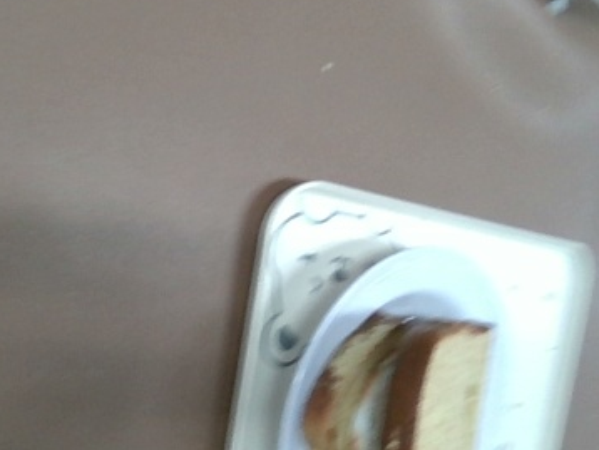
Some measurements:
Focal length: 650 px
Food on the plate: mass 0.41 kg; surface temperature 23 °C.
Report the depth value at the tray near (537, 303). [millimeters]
573
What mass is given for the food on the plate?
0.41 kg
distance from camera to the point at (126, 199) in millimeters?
318
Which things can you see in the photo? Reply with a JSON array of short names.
["brown surface", "white tray with dark markings", "white plate", "pieces of cake or bread"]
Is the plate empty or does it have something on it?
The plate has food on it.
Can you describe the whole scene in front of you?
A pale tray with dark line drawings on it lies on a plain brown surface, running off the bottom of the view. On the tray is a white plate holding browned, yellowish pieces that look like cake or bread. The picture is somewhat blurry, and most of the brown surface is bare.
